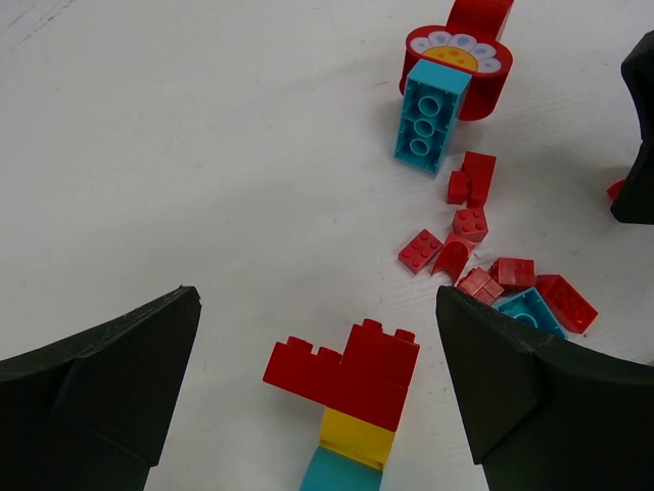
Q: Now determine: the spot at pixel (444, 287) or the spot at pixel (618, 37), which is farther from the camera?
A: The spot at pixel (618, 37).
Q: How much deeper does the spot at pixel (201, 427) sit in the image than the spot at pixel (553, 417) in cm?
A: 16.8 cm.
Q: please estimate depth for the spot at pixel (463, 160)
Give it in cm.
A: 26.8 cm.
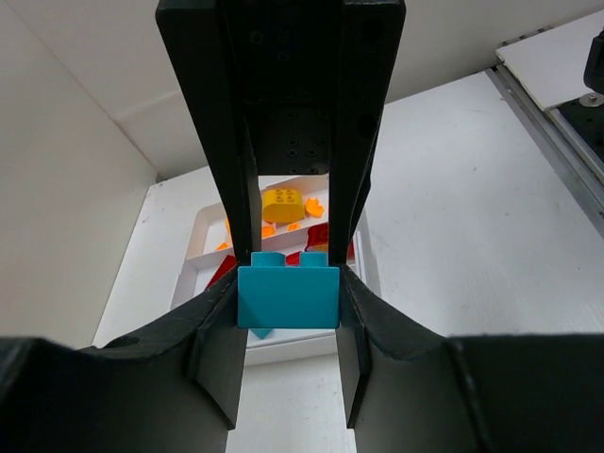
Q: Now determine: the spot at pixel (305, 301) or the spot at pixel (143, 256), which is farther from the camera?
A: The spot at pixel (143, 256).
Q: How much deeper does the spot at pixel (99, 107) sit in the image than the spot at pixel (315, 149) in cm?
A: 52.9 cm.
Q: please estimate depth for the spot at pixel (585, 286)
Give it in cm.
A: 36.6 cm.
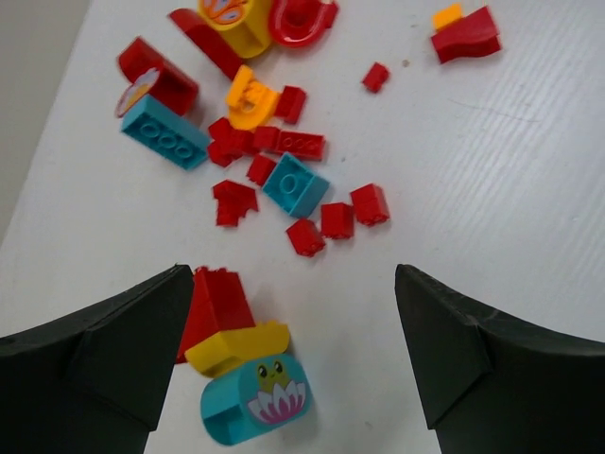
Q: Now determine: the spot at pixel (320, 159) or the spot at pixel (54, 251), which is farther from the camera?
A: The spot at pixel (54, 251).
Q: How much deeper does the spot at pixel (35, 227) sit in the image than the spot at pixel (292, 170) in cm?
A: 24.8 cm.
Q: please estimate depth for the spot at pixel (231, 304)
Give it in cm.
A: 22.0 cm.
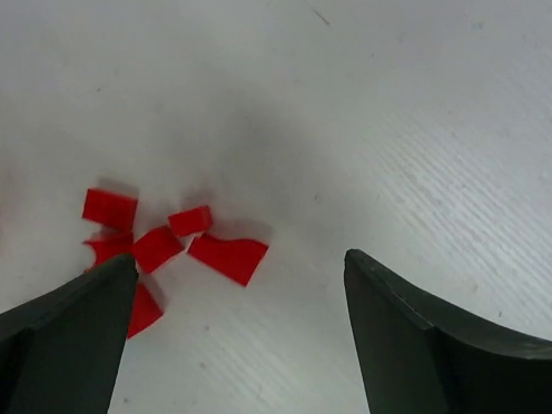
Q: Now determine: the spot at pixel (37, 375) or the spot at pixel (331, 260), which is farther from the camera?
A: The spot at pixel (331, 260).
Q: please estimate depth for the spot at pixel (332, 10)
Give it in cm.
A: 19.7 cm.
